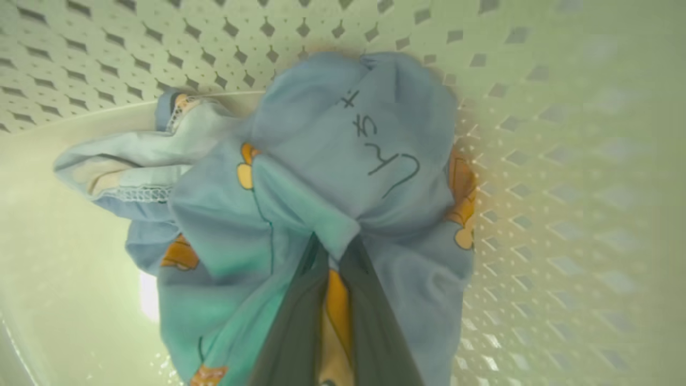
depth of the spot at pixel x=464, y=143
Roughly is fine.
Answer: Approximately 6 inches.
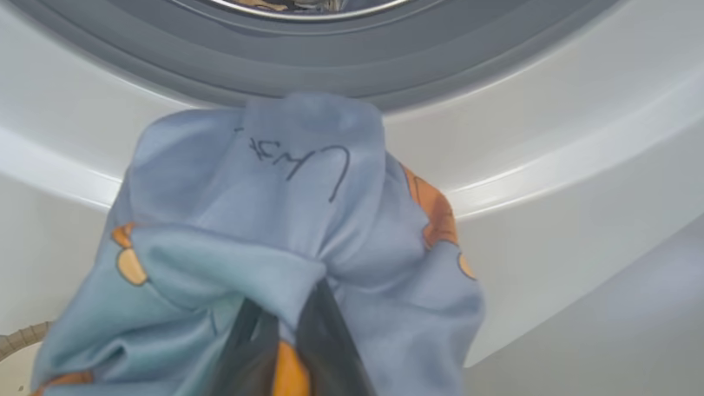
depth of the spot at pixel x=428, y=135
Roughly is fine.
Answer: Approximately 10 inches.
